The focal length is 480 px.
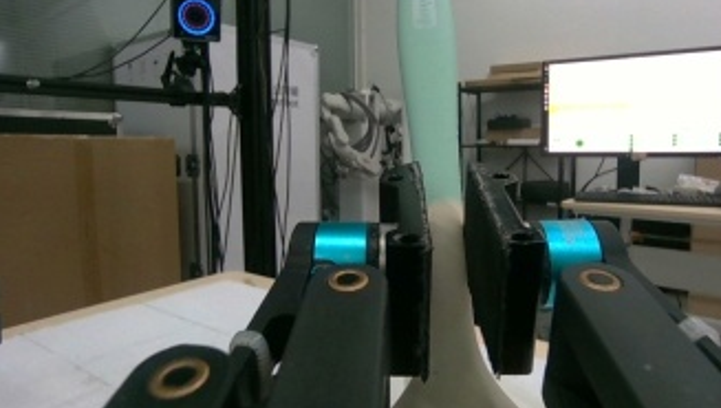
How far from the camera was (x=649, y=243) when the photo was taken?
2.124m

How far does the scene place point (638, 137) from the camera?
1.576 metres

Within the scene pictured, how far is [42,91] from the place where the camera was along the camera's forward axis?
3.692ft

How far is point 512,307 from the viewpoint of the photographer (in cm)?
7.6

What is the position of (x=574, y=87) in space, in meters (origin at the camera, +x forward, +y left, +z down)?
(1.657, -0.770, -0.420)

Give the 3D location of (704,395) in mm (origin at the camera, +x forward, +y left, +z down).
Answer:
(47, -35, 20)

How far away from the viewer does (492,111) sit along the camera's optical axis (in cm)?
330.4

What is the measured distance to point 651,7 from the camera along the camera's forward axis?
2.539m

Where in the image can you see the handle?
(428, 56)

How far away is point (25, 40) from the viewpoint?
97.54 inches

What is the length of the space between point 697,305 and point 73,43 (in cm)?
343.6

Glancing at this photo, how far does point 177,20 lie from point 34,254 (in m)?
0.965

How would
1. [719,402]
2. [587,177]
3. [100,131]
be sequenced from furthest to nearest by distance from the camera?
[587,177] → [100,131] → [719,402]

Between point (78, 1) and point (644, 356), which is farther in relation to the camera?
point (78, 1)

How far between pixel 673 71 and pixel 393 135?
2044 mm

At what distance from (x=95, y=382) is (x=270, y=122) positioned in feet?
3.846

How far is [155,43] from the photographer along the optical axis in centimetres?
248.4
